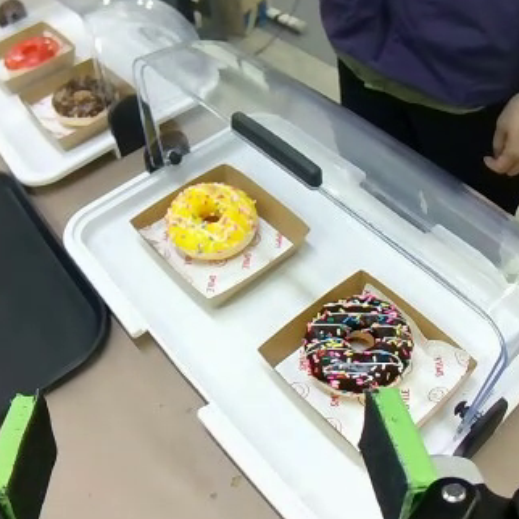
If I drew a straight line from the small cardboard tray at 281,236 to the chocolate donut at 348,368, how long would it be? I get 6.8in.
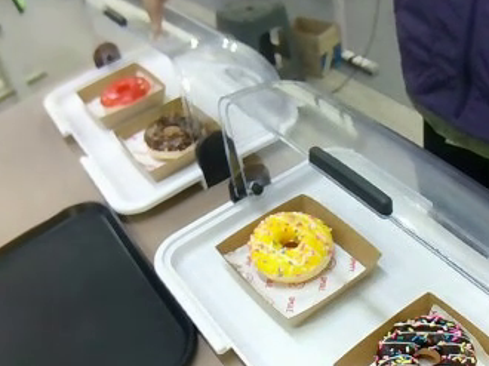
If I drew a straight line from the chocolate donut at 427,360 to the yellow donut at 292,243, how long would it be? I get 7.7in.
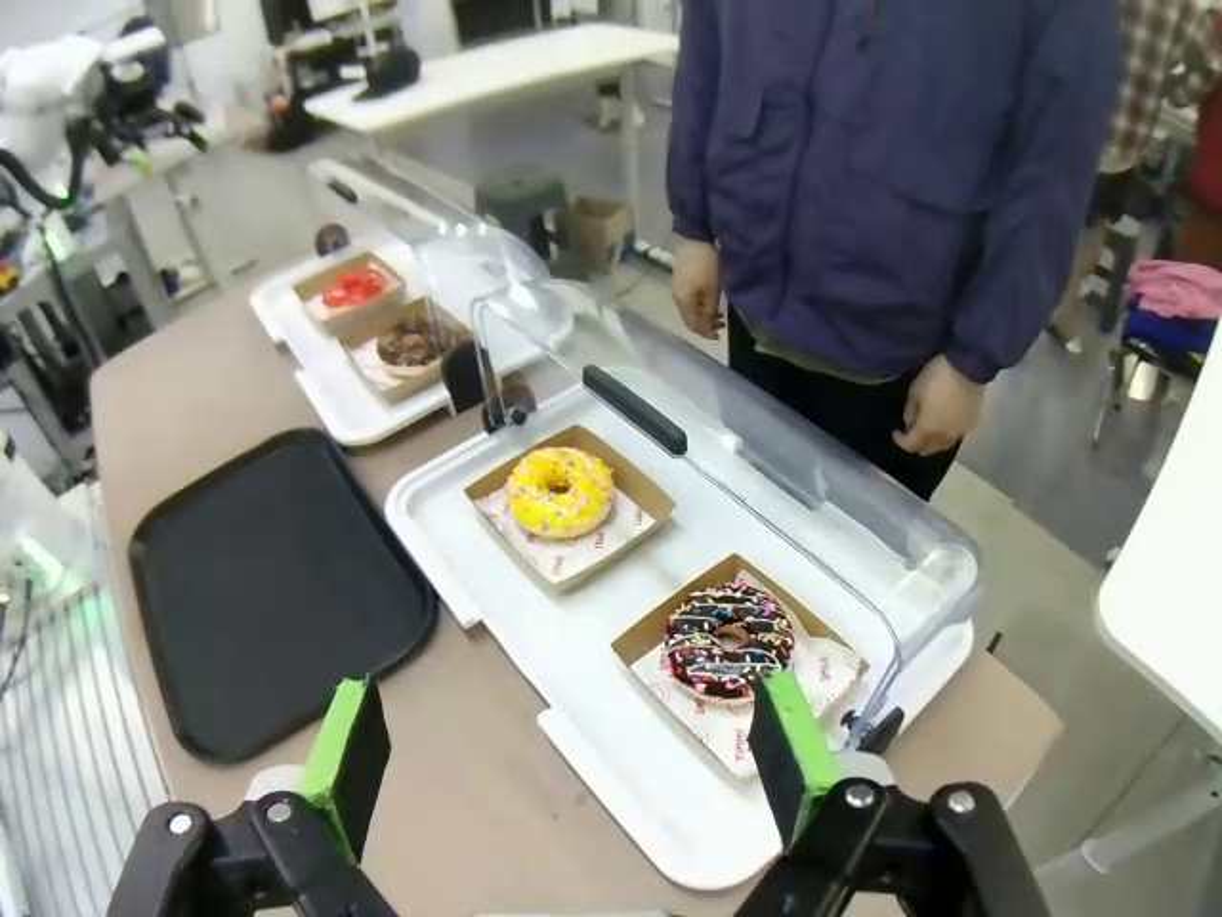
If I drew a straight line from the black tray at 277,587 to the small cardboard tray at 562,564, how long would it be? I get 10.4in.
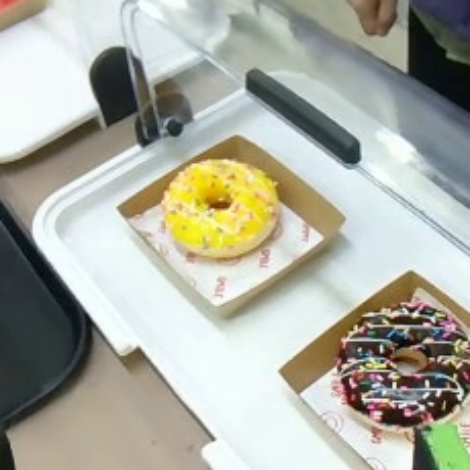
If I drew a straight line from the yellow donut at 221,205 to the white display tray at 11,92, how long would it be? I get 12.5in.
